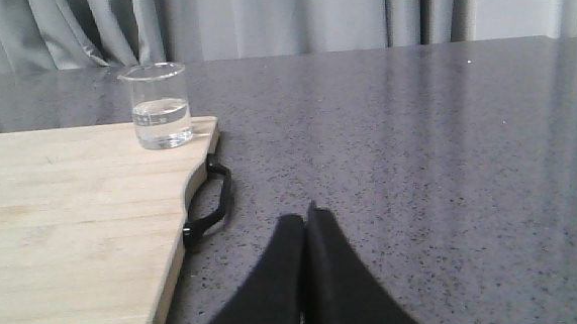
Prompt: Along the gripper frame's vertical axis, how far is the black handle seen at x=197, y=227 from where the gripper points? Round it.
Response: 10 centimeters down

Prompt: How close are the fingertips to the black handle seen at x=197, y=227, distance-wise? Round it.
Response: approx 19 centimeters

